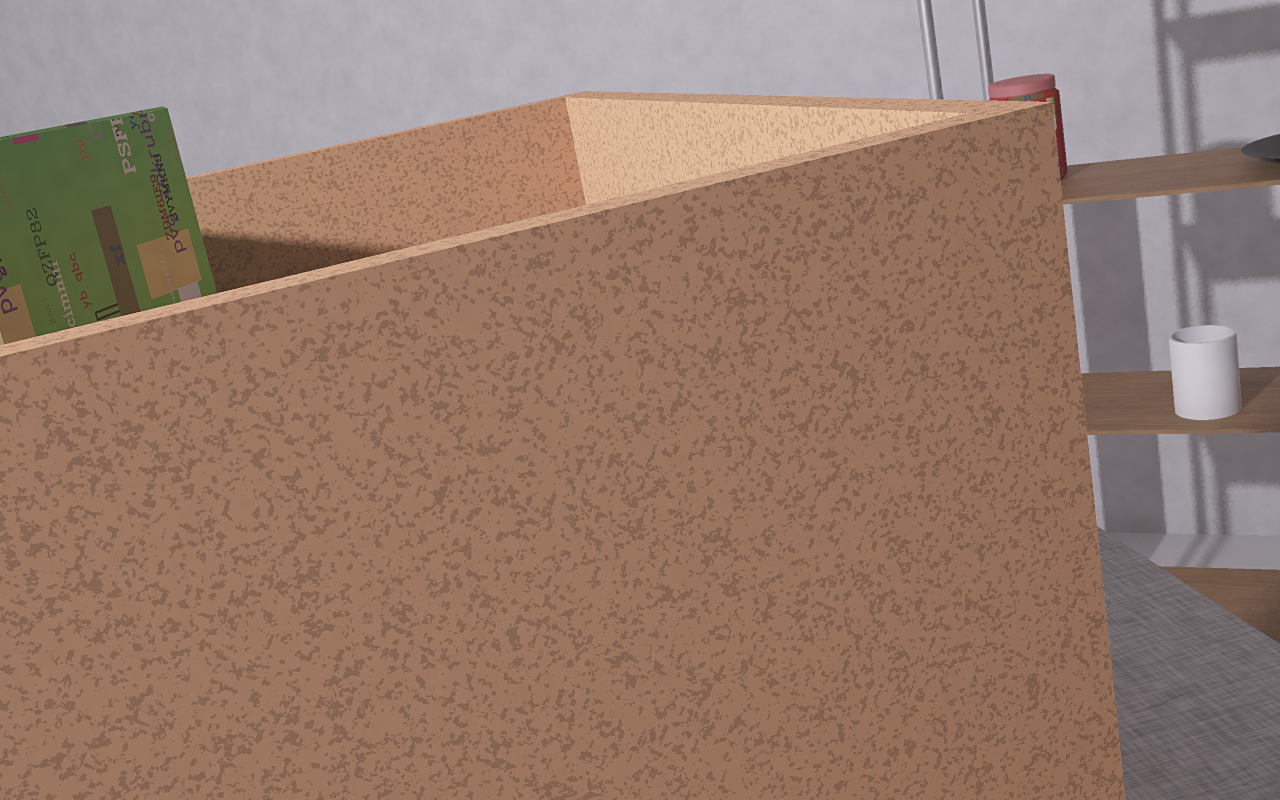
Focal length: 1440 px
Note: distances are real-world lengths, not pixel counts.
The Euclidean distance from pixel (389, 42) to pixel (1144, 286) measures 5 ft.
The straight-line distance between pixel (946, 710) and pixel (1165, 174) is 5 ft.
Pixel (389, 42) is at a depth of 10 ft.
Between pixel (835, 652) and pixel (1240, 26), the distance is 8 ft.
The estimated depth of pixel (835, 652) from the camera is 1 ft.
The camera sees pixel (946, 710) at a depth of 1 ft.
